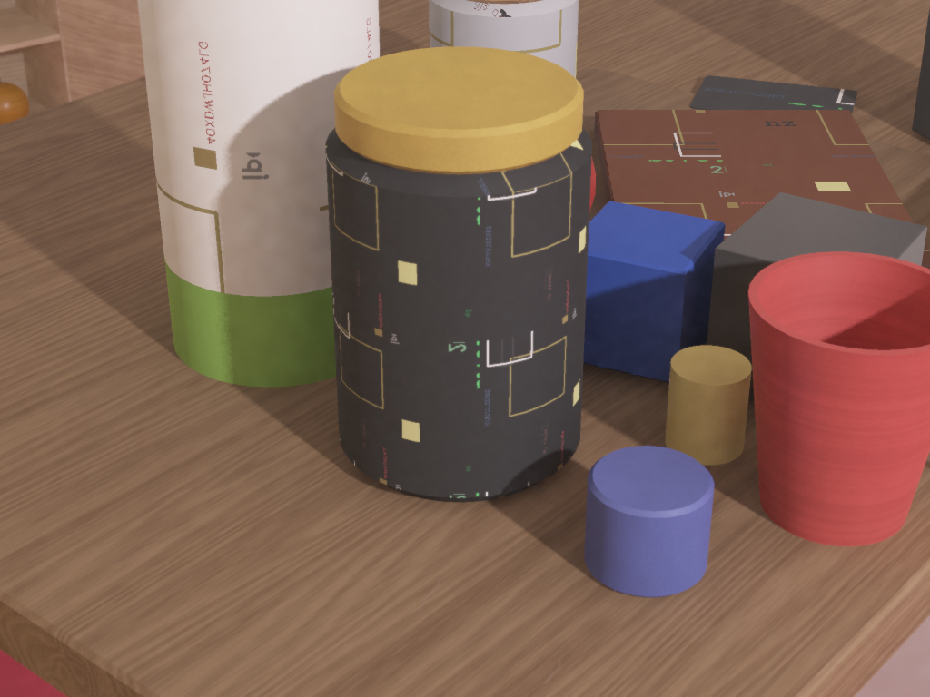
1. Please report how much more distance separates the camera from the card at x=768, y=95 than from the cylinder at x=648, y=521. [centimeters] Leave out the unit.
40.0
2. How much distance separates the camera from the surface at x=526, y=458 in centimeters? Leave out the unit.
54.5
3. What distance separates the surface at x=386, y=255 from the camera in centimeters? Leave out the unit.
50.7
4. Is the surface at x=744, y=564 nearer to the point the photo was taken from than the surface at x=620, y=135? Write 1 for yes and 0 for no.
1
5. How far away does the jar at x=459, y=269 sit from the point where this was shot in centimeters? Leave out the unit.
50.3
